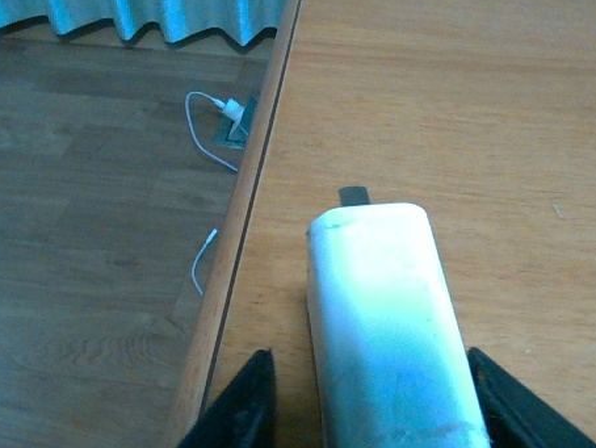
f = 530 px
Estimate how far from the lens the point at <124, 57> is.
129.3 cm.
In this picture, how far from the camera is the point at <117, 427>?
63.2 cm.
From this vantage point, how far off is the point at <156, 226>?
88.7 cm.
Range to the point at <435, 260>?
9.9 cm.
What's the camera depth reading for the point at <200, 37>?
136.9 cm.
